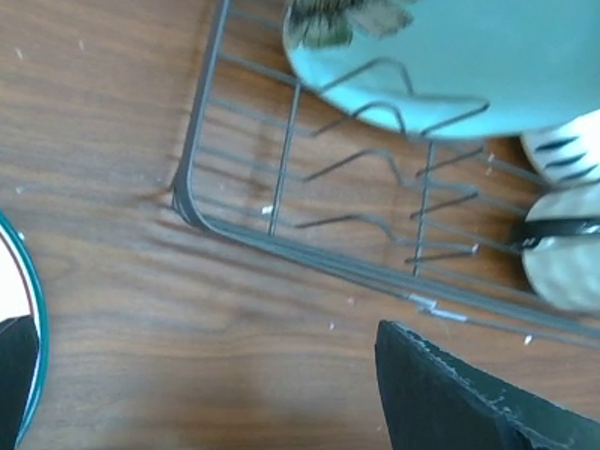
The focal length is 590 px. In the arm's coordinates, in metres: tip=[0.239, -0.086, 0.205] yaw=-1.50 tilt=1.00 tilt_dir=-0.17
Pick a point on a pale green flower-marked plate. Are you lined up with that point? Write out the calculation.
Pale green flower-marked plate: pixel (488, 11)
Where the gripper would land if lowered straight down: (93, 316)
Offset right in the picture: about 0.171 m
Offset up in the picture: about 0.154 m
Picture right, in the arm's axes = (cos(yaw), sin(yaw)) = (cos(-1.50), sin(-1.50)) = (0.071, -0.997)
Picture up, in the arm's axes = (-sin(yaw), cos(yaw)) = (0.997, 0.071)
Move = offset right * picture right + offset up * picture up = 0.171 * (0.071, -0.997) + 0.154 * (0.997, 0.071) = (0.166, -0.160) m
New position = tip + move = (0.239, -0.086) + (0.166, -0.160) = (0.405, -0.246) m
Length of the move = sqrt(0.166^2 + (-0.160)^2) = 0.231 m
Lined up (within 0.02 m)? 0.231 >= 0.02, so no
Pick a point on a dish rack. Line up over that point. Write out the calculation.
Dish rack: pixel (404, 216)
Where the gripper would land if lowered straight down: (93, 316)
Offset right in the picture: about 0.213 m
Offset up in the picture: about 0.069 m
Picture right, in the arm's axes = (cos(yaw), sin(yaw)) = (cos(-1.50), sin(-1.50)) = (0.071, -0.997)
Picture up, in the arm's axes = (-sin(yaw), cos(yaw)) = (0.997, 0.071)
Move = offset right * picture right + offset up * picture up = 0.213 * (0.071, -0.997) + 0.069 * (0.997, 0.071) = (0.084, -0.207) m
New position = tip + move = (0.239, -0.086) + (0.084, -0.207) = (0.323, -0.293) m
Length of the move = sqrt(0.084^2 + (-0.207)^2) = 0.223 m
Lined up to begin with (within 0.02 m)? 0.223 >= 0.02, so no
